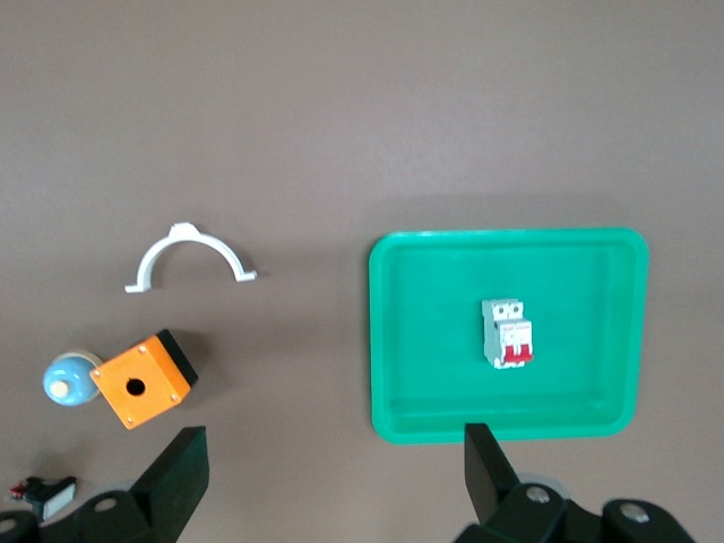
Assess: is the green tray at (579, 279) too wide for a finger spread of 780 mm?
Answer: Nope
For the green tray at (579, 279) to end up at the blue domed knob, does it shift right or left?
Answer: Left
